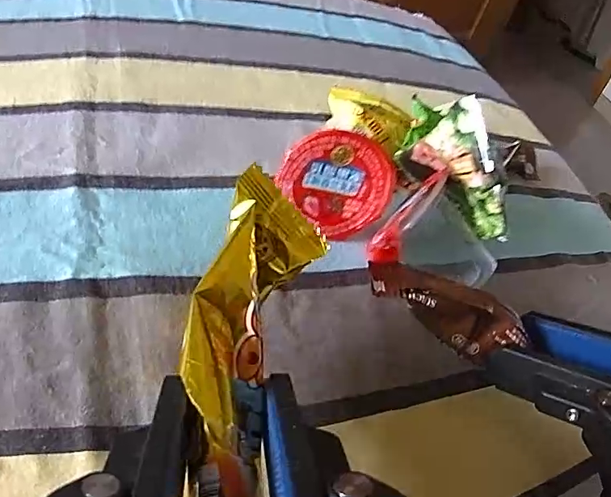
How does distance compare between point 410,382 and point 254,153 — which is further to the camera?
point 254,153

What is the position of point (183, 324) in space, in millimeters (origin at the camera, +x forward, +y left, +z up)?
(154, 39, -24)

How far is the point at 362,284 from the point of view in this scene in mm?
192

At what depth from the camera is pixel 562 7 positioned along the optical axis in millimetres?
2759

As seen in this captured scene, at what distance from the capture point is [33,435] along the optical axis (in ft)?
0.375

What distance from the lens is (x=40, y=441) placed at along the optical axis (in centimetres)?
11.4

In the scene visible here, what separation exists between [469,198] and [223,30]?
204 millimetres

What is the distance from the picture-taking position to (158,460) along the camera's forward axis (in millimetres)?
79

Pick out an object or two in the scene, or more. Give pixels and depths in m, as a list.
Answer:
- gold foil wrapper (230, 319): 0.116 m

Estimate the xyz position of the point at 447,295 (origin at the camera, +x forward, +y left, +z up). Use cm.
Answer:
(16.6, -4.9, -1.6)

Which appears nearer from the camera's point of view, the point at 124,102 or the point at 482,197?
the point at 482,197

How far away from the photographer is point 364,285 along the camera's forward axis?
0.192 meters

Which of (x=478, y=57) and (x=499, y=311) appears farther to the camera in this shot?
(x=478, y=57)

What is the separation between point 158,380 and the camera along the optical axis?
139 millimetres

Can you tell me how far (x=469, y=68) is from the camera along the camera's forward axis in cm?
39.4

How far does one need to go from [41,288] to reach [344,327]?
10.5 centimetres

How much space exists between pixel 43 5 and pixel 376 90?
0.225 m

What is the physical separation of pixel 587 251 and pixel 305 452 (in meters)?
0.252
